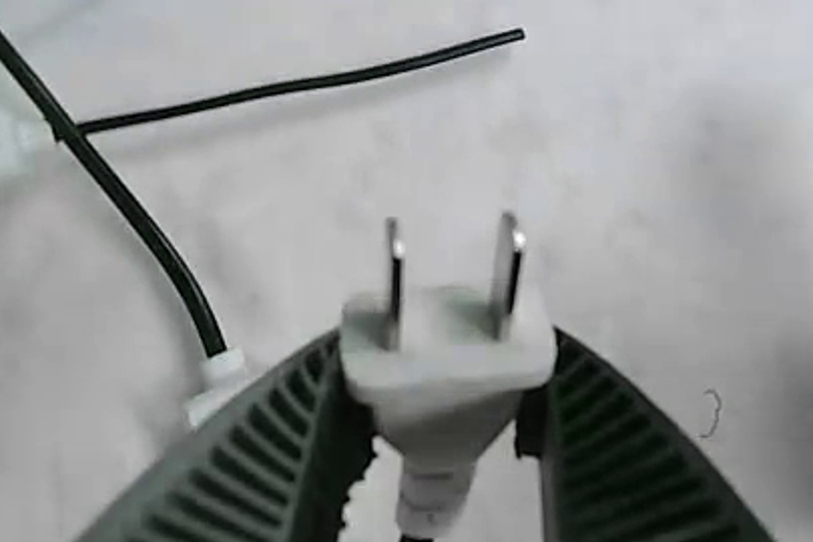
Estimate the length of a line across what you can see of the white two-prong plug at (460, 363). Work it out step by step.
True span: about 2.7 cm
Endpoints: (355, 397), (554, 333)
Span in pixels = sqrt((554 - 355)^2 + (397 - 333)^2) = 209 px
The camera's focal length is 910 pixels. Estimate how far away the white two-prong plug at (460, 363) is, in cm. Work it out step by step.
Distance = focal length * true span / span in pixels = 910 * 2.7 / 209 = 11.8 cm
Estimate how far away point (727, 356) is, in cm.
26.9
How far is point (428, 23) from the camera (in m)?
0.273
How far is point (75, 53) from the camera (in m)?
0.253
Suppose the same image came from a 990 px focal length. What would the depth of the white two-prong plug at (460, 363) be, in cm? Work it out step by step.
Distance = focal length * true span / span in pixels = 990 * 2.7 / 209 = 12.8 cm
